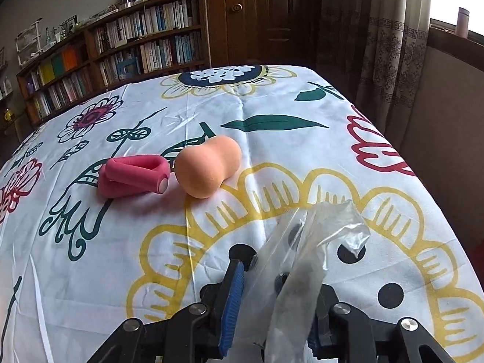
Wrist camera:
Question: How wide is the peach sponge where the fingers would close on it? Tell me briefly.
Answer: 3.4cm or so.

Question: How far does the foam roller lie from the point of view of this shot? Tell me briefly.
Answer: Somewhere near 14.5cm.

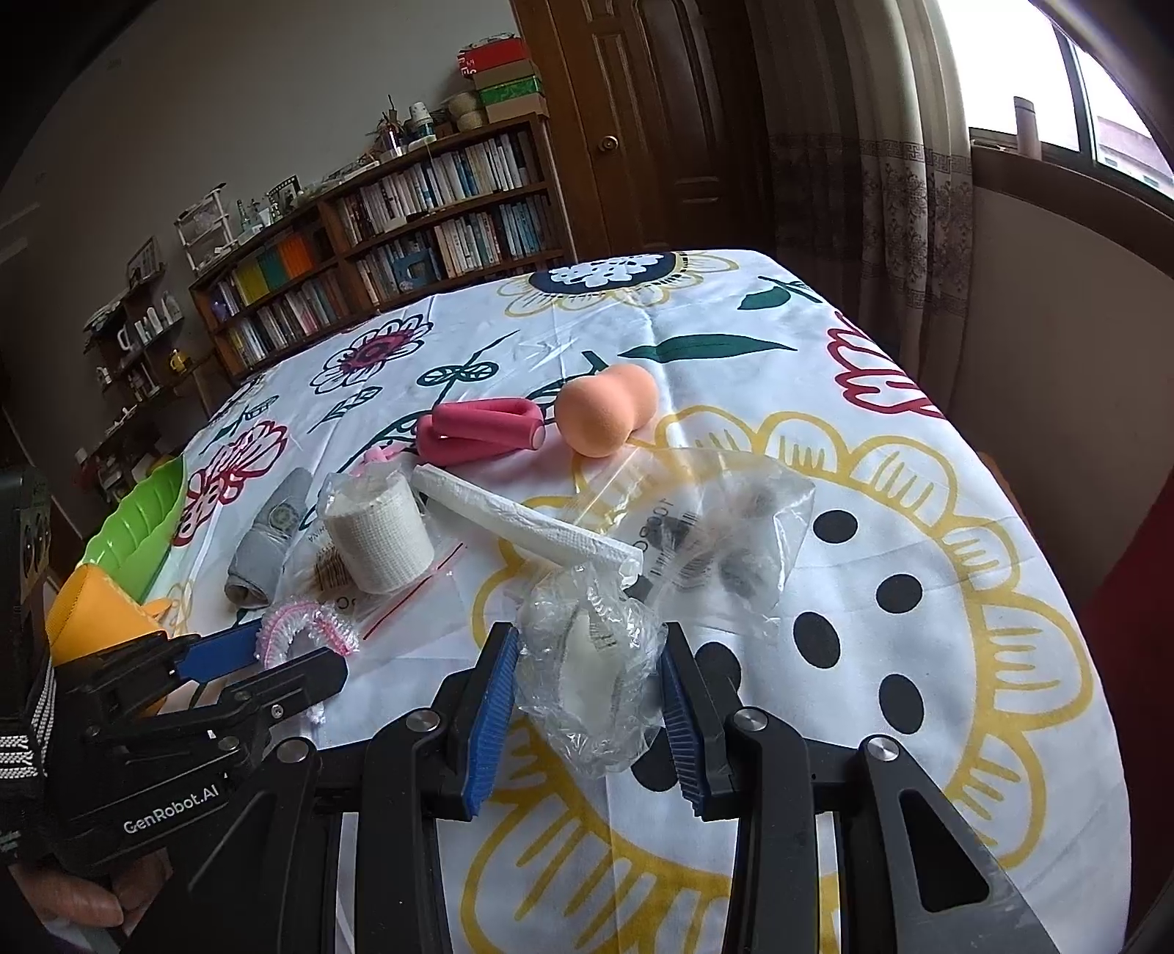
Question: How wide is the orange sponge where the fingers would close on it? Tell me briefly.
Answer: 3.5cm or so.

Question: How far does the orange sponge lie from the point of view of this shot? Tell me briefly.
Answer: Somewhere near 19.5cm.

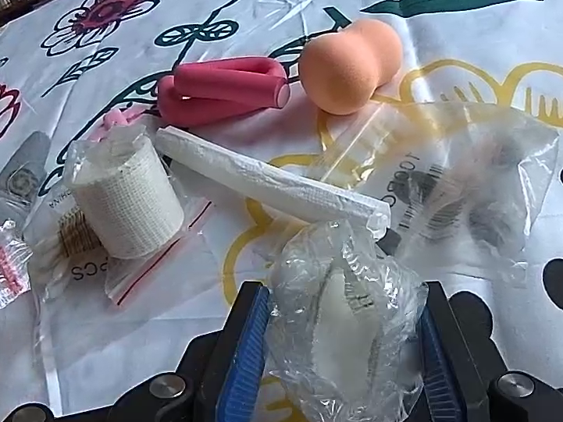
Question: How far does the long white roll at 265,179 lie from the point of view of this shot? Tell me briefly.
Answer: Somewhere near 18.7cm.

